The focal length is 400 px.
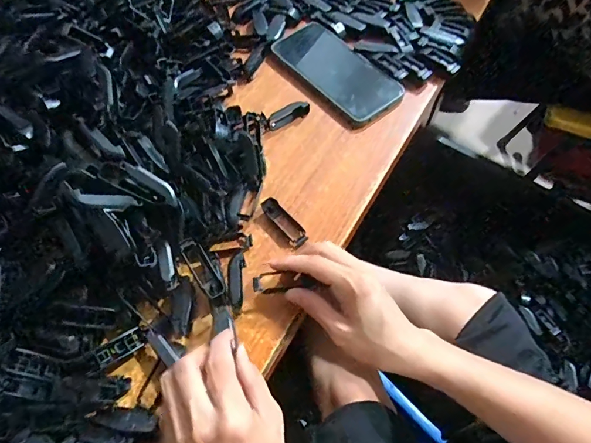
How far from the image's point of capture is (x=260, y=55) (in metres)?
0.501

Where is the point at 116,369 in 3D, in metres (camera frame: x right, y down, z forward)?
(-0.143, 0.118, 0.323)

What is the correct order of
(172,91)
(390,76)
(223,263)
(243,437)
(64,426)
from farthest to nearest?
(390,76) → (172,91) → (223,263) → (64,426) → (243,437)

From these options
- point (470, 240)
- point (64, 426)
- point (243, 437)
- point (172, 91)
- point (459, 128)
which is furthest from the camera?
point (459, 128)

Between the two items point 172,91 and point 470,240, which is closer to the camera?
point 172,91

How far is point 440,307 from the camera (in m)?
0.419

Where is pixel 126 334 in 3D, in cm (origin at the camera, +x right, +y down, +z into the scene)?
(-13.7, 9.1, 32.7)

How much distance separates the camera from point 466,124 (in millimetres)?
1171

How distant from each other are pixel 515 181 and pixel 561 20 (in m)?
0.317

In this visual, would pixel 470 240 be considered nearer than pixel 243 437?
No

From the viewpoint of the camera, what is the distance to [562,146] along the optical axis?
0.759m

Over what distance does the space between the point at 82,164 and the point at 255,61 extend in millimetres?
263

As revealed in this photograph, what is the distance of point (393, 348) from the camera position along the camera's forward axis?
0.991ft

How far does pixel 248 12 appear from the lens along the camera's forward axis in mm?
536

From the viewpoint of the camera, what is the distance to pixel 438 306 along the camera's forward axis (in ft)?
1.384

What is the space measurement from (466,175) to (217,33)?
1.834 ft

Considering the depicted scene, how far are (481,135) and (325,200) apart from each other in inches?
37.29

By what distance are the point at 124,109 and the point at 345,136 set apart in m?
0.226

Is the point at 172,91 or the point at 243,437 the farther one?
the point at 172,91

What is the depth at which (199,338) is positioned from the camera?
1.117 ft

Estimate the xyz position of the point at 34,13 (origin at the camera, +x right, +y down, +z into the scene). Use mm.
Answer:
(-243, -193, 376)

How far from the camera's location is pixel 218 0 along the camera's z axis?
1.833 feet
